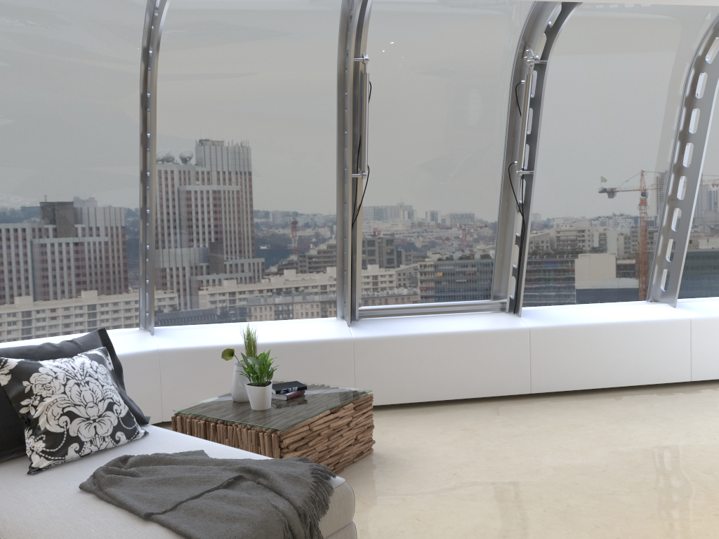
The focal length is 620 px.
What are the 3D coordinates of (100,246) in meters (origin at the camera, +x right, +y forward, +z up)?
(-2.04, 4.89, 0.18)

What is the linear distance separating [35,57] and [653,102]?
16.1ft

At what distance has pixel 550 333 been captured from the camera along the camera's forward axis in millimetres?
5404

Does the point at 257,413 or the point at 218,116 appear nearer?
the point at 257,413

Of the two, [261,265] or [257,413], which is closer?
[257,413]

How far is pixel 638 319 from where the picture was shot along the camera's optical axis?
556cm

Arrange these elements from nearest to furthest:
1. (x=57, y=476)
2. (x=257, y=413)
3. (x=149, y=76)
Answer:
(x=57, y=476)
(x=257, y=413)
(x=149, y=76)

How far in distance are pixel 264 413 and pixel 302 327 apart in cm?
161

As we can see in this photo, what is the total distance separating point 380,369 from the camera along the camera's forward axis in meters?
5.17

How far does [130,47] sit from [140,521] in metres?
3.52

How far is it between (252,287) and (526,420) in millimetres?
2508

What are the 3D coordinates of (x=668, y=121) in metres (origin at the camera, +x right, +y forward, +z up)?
(2.75, 5.53, 1.32)

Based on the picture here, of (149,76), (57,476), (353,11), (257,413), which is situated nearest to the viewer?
(57,476)

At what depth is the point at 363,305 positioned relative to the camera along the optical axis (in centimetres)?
563

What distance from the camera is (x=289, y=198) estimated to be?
5.20 metres

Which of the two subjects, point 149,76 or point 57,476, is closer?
point 57,476

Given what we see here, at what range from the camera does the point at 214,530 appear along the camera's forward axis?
2153 mm

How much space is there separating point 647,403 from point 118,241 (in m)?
4.51

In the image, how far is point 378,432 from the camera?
463 cm

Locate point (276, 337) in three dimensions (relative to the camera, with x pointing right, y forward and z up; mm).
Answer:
(-676, 5101, -561)

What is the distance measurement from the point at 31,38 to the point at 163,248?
5.88 ft

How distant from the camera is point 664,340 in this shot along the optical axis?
558 cm

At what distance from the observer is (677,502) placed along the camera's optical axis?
329 cm
